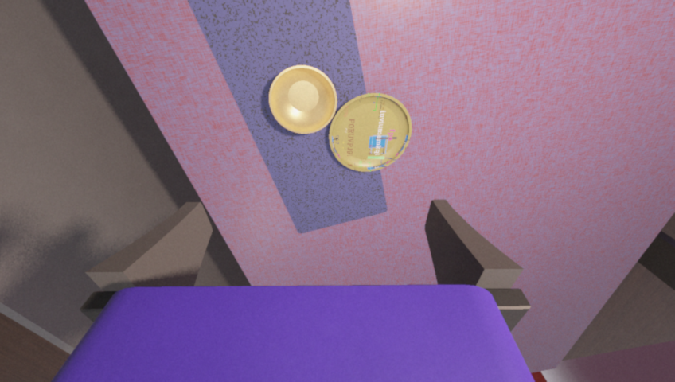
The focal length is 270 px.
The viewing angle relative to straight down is 36°.
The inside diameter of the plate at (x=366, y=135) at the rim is 5 inches.
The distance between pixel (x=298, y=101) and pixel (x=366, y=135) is 5 inches.
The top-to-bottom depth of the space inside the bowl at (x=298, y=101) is 1 inch.
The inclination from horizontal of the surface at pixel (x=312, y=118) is 37°.
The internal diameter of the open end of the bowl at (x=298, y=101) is 4 inches.
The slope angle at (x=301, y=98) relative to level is 0°.
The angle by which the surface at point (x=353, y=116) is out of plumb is 90°.
